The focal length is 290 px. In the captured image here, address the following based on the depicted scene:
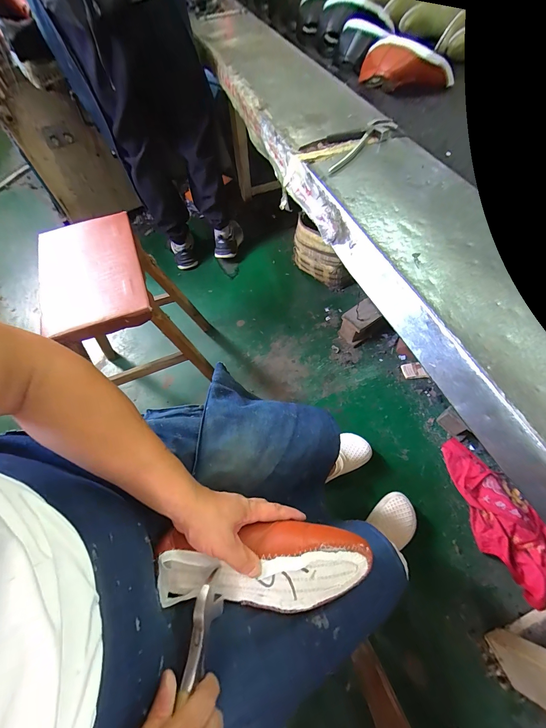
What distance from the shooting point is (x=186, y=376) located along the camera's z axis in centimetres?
109.3

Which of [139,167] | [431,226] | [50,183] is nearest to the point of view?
[431,226]

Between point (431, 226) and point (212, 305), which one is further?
point (212, 305)

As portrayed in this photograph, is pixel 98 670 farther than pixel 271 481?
No

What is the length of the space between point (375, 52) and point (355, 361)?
860mm

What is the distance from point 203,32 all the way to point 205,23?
0.064 metres

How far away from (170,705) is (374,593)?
0.802 feet

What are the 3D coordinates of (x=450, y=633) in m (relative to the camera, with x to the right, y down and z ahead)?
(0.457, 0.693, 0.750)

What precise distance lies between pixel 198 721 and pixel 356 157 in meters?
0.789

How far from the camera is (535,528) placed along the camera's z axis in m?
0.826

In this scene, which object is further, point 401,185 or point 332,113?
point 332,113

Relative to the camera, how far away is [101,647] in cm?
22.0

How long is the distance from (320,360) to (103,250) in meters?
0.783

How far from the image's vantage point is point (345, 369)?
1.122 m

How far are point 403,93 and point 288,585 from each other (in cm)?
108.4

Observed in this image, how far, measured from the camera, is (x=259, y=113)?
0.652 meters

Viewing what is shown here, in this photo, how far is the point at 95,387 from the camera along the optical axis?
0.989 ft

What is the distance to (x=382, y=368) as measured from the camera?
3.680 feet

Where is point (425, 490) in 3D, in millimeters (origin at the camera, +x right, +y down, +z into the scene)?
(474, 390, 905)

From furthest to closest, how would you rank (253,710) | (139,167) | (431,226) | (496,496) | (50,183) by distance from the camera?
(50,183) > (139,167) > (496,496) > (431,226) > (253,710)

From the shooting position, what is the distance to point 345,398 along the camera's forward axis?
3.474 feet

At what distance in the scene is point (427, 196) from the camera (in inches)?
18.84

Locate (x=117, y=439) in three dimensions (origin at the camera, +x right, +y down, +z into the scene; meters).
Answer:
(-0.160, 0.077, 0.301)
